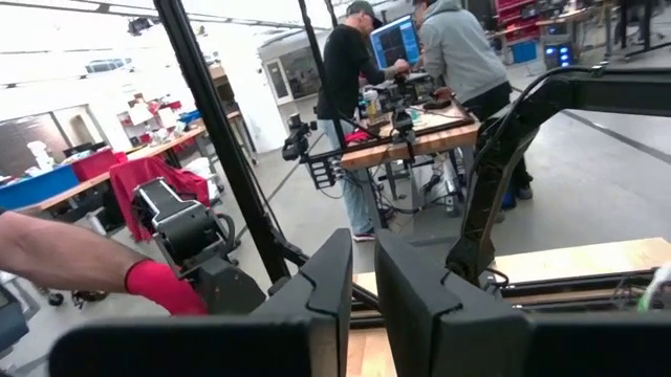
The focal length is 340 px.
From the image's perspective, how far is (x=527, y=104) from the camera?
1.357ft

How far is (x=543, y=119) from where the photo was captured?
415 millimetres

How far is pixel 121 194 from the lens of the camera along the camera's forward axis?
2.623m

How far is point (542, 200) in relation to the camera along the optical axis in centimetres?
245.2

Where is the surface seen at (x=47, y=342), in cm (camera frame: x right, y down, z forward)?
(-218.2, 120.3, 258.5)

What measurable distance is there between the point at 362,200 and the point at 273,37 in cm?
419.0

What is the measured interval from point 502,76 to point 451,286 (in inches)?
90.35

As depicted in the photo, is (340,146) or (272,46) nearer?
(340,146)

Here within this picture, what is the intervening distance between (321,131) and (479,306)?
2.142 metres

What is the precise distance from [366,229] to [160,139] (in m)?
3.110

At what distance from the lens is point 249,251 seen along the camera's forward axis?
2986 millimetres

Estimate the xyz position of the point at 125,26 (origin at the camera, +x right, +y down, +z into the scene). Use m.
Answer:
(-3.159, -2.405, 5.120)

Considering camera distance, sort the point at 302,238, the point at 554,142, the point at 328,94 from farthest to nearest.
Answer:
the point at 554,142
the point at 302,238
the point at 328,94

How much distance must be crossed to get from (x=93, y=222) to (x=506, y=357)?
161.27 inches

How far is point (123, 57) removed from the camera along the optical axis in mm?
5161

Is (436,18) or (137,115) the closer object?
(436,18)

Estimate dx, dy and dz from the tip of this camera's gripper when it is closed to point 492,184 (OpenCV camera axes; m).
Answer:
(0.225, -0.020, 0.398)

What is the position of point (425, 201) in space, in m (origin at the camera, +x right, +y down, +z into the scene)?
(0.705, 0.124, 2.643)

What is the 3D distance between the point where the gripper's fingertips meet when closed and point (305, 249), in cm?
266.7

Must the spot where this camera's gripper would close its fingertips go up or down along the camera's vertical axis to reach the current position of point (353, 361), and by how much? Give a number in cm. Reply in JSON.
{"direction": "down", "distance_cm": 31.9}

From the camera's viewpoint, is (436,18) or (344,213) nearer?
(436,18)

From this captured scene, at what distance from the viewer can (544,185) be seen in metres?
2.618

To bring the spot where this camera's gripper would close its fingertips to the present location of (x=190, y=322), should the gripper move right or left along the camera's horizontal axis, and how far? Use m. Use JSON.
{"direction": "left", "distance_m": 0.026}

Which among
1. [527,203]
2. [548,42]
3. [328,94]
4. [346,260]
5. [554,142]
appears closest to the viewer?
[346,260]

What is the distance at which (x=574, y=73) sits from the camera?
0.381 metres

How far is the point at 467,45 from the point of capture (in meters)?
2.025

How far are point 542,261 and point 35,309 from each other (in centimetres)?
293.4
